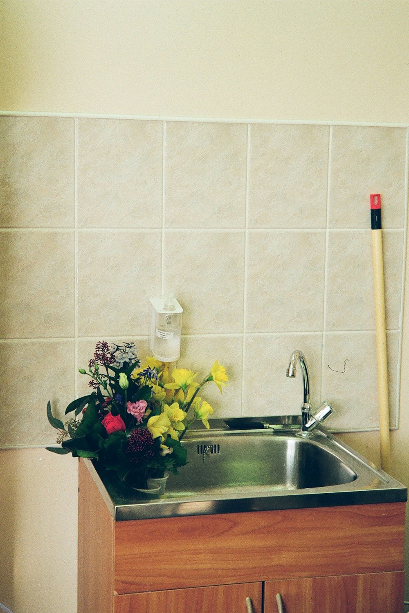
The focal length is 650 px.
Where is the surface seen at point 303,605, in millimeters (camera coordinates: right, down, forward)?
(205, 620, 1338)

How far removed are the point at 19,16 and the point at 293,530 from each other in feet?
4.28

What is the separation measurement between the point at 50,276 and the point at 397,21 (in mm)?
1117

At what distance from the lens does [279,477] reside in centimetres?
170

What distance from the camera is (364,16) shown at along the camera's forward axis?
167cm

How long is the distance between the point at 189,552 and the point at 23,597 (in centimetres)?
62

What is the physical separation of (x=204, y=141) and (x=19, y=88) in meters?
0.46

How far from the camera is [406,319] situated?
1.79 m

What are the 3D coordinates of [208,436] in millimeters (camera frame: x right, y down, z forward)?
(10, 339, 1681)

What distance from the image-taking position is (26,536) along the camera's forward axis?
1638 millimetres

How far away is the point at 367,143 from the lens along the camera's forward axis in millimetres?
1713

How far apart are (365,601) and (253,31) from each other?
53.4 inches

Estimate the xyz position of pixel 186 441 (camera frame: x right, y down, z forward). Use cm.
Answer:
(-5, 34, 164)

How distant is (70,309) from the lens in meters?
1.61

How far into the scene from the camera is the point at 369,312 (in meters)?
1.77

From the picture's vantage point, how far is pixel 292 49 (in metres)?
1.65

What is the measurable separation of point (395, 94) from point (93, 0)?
807 mm

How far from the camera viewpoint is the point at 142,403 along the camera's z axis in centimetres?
136
